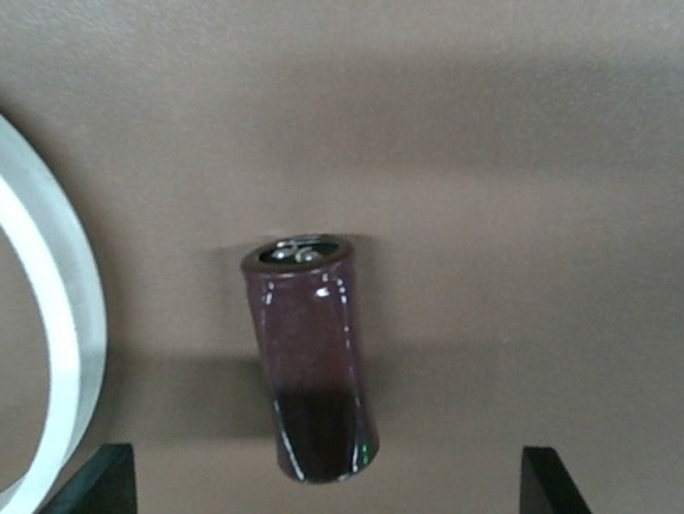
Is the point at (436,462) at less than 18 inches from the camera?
Yes
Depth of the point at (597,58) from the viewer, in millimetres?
173 millimetres
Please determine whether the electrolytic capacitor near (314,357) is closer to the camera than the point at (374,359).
Yes
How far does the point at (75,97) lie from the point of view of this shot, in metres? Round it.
0.17 metres
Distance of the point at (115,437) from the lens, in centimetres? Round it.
21 centimetres
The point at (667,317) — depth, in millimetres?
196 millimetres
